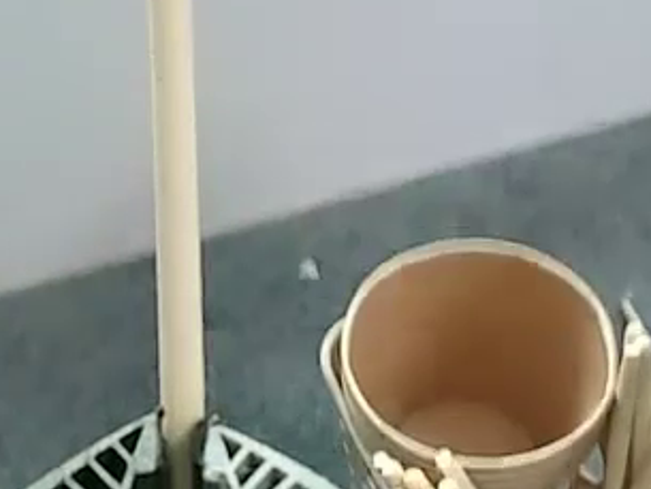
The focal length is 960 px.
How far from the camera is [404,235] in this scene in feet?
2.06

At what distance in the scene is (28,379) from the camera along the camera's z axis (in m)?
0.57

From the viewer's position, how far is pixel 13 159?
574 mm

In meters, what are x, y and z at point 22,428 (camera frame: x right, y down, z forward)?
(-0.178, 0.108, 0.549)

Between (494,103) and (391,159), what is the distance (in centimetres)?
7.3

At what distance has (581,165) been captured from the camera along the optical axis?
65.4cm

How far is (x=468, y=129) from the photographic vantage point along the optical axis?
64.7 centimetres

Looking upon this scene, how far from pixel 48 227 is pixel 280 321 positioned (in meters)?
0.17

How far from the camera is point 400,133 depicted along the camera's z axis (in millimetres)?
632

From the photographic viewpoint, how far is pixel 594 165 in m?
0.65

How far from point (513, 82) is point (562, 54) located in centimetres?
3.4

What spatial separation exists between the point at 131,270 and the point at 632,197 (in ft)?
1.06

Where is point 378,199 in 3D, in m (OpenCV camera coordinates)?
(0.035, -0.030, 0.653)

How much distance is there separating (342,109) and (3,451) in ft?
0.95

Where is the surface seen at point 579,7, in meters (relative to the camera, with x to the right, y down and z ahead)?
(0.152, -0.143, 0.614)

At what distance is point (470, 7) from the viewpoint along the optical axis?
590 millimetres

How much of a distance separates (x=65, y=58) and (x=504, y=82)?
0.28 m

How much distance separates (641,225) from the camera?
0.61 metres
